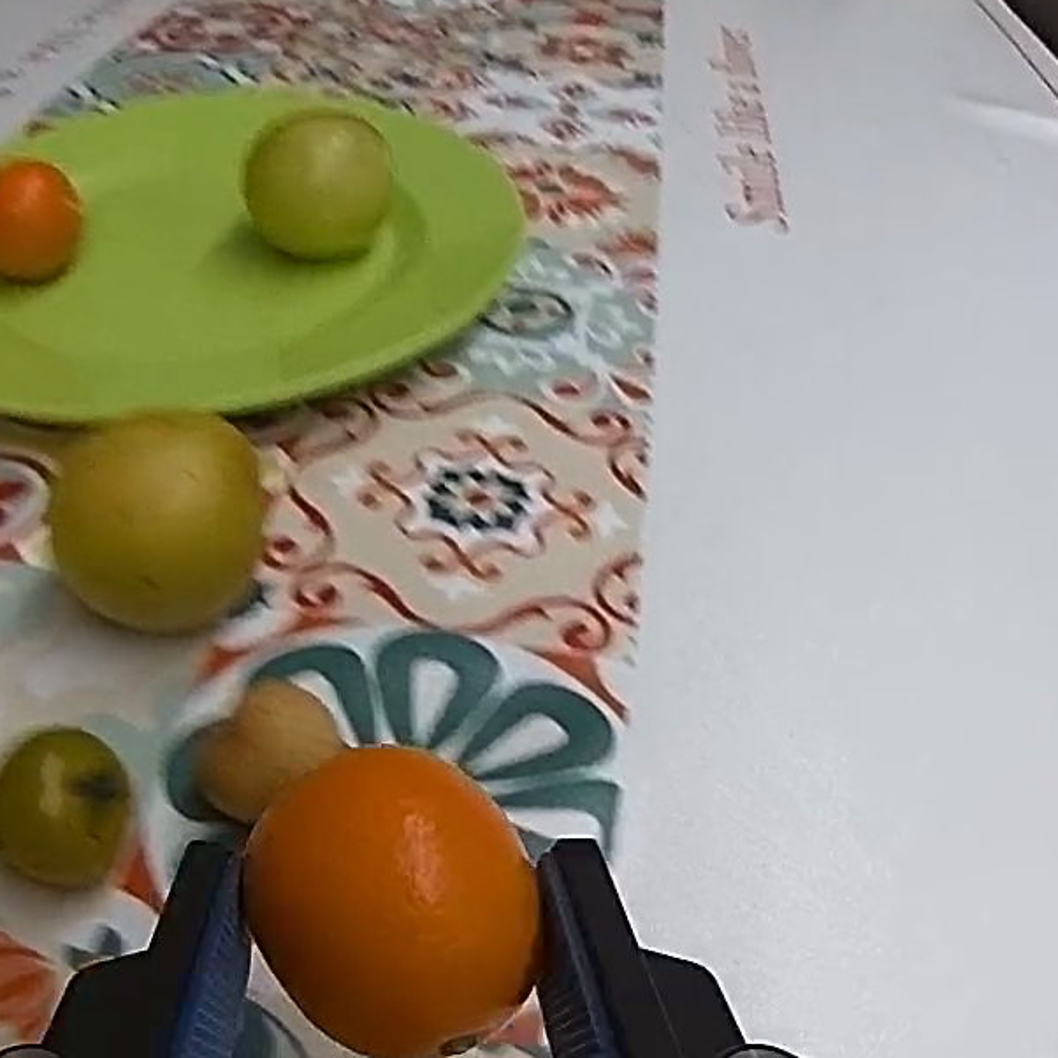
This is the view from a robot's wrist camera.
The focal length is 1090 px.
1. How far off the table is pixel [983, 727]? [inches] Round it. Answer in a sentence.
Relative to the table, the height of pixel [983, 727] is 0 in.
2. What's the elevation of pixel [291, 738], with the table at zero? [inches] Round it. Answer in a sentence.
Pixel [291, 738] is 1 in above the table.
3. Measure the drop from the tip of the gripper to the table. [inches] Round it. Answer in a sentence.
To bring its tips level with the table, the hand must descend 3 in.
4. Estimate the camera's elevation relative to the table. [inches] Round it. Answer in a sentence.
The lens's height over the table is 7 in.
